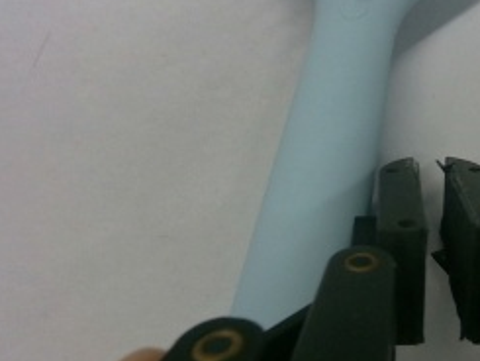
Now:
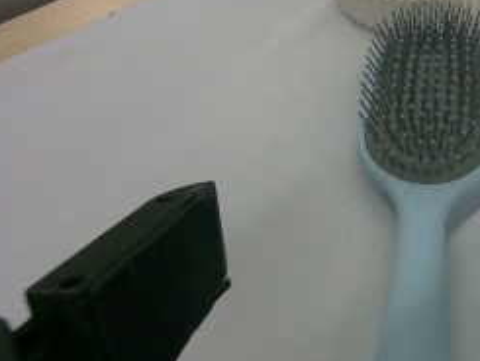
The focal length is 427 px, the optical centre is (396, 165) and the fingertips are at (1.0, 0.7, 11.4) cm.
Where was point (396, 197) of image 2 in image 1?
out of view
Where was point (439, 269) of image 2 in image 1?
[375, 91]
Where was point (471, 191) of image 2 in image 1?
out of view
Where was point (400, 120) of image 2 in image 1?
out of view
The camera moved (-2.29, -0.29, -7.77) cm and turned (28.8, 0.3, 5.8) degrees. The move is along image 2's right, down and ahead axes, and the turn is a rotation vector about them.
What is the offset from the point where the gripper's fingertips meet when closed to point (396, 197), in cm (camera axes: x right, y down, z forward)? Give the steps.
In image 1: out of view, so can't triangulate
Estimated depth ≈ 19.2 cm
Right of the camera = (x - centre x) × depth / focal length = (396 - 396) × 19.2 / 427 = 0.0 cm
Down from the camera = (y - centre y) × depth / focal length = (197 - 165) × 19.2 / 427 = 1.4 cm
From the fingertips = (right, down, depth) - fingertips = (0.0, 1.4, 19.2) - (1.0, 0.7, 11.4) = (-1.0, 0.7, 7.8) cm
Between the fingers? no
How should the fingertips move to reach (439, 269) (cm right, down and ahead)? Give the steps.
In image 1: (375, 91)
Lens distortion: small
Corrected for the turn = (375, 91) rotated by (-28.8, -0.3, -5.8) degrees = (375, 314)
Disparity in x = 375 - 439 = -64 px
Pixels from centre = 375 - 396 = -21 px
Depth = (focal length × move right - pixels from centre × move ahead) / disparity = (427 × (-2.29) - (-21) × (-7.77)) / (-64) = (-977.83 - 163.17) / (-64) = -1141 / (-64) = 17.8 cm
Right of the camera = (x - centre x) × depth / focal length = (439 - 396) × 17.8 / 427 = 1.8 cm
Down from the camera = (y - centre y) × depth / focal length = (269 - 165) × 17.8 / 427 = 4.3 cm
From the fingertips = (right, down, depth) - fingertips = (1.8, 4.3, 17.8) - (1.0, 0.7, 11.4) = (0.8, 3.6, 6.4) cm
Between the fingers? no
